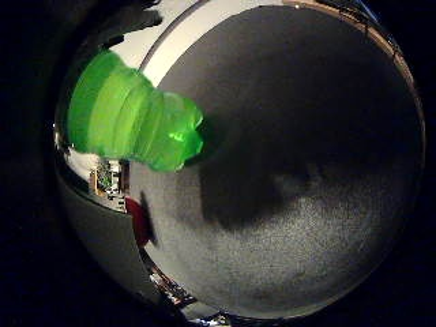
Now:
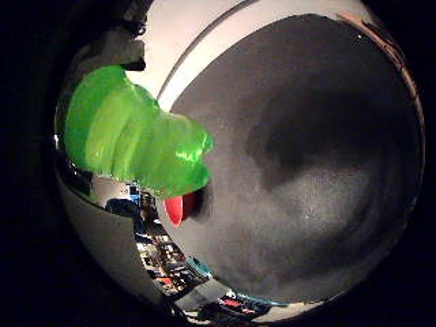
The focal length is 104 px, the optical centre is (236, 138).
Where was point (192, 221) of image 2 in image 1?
[152, 248]
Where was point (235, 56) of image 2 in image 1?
[172, 73]
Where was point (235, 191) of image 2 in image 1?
[160, 220]
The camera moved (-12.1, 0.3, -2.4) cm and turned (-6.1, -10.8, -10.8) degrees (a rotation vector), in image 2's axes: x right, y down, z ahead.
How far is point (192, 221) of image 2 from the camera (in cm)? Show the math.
Match in image 1: (152, 248)
Lens distortion: too large to triangulate
Depth ≈ 22.1 cm
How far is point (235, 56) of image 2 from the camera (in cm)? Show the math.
Match in image 1: (172, 73)
Lens distortion: too large to triangulate
Depth ≈ 33.4 cm
